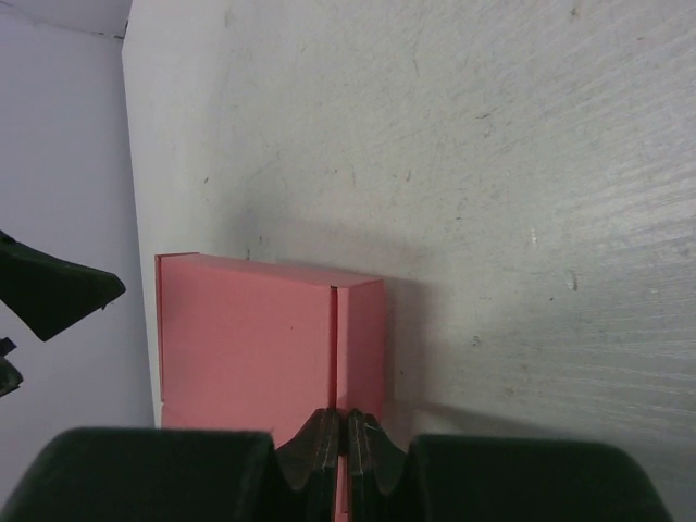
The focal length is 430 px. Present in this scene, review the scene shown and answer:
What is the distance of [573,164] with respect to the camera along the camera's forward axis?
0.351 ft

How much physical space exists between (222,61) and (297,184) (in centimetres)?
15.5

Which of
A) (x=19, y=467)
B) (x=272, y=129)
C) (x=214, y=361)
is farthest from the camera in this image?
(x=19, y=467)

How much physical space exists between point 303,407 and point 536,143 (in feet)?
0.373

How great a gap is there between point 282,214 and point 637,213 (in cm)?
18.5

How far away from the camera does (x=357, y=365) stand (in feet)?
0.477

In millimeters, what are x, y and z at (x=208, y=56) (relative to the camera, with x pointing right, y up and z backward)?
(-112, 166, -346)

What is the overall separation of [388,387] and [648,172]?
0.390 ft

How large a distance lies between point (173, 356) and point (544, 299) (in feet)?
0.559

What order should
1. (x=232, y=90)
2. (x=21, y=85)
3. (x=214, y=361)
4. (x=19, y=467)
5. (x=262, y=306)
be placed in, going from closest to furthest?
(x=262, y=306), (x=214, y=361), (x=232, y=90), (x=19, y=467), (x=21, y=85)

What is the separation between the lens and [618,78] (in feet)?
0.319

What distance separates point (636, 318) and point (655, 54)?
0.058 metres

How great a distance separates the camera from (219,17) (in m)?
0.320

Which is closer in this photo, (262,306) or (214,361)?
(262,306)

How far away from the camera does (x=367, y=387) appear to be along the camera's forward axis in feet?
0.500

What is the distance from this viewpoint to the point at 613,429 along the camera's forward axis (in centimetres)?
10.2

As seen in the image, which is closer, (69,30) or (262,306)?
(262,306)

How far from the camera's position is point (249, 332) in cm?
16.9

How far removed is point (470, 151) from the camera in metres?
0.134

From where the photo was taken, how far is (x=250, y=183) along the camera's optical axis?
286 millimetres

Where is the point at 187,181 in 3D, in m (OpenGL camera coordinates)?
(-0.156, 0.078, -0.422)

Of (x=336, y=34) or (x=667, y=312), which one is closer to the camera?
(x=667, y=312)

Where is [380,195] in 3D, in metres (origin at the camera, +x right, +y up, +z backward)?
(0.014, 0.026, -0.172)
